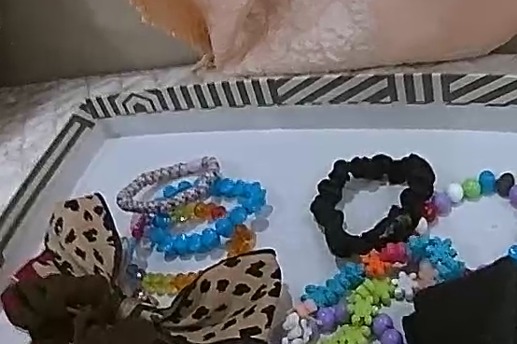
Planning a pinch grasp: is the black scrunchie at pixel column 416, row 175 narrower than the 8 centimeters finger gap? (yes/no)

Yes.

Could you check which is nearer to the camera, the leopard-print bow at pixel column 84, row 326 or the black scrunchie at pixel column 416, row 175? Reply in plain English.

The leopard-print bow.

how far is the black scrunchie at pixel column 416, row 175 from the leopard-print bow at pixel column 84, row 326 in real life
Reply in plain English.

Looks like 16.7 centimeters.

